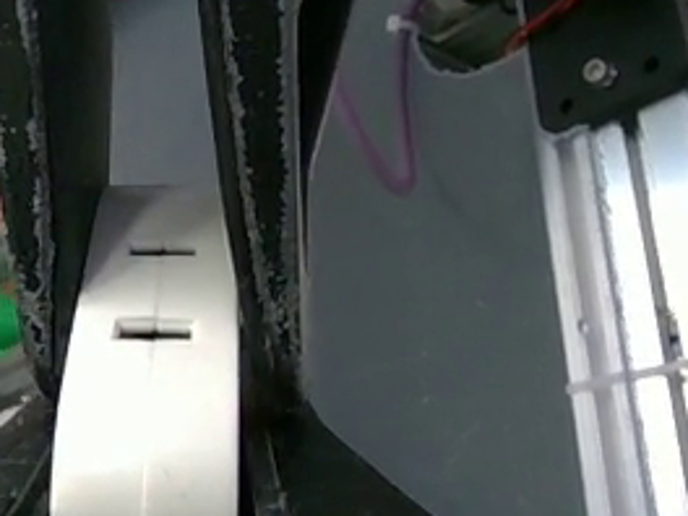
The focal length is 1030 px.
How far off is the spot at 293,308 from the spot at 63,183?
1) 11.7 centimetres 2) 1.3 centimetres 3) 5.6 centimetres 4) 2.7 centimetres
4

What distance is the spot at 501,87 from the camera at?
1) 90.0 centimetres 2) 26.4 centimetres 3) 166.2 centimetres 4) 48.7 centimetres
4

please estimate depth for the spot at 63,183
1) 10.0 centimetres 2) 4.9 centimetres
1

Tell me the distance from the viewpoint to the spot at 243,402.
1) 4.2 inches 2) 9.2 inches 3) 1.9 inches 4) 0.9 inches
1

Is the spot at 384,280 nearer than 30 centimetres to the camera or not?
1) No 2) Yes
1

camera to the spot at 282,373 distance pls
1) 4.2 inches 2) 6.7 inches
1

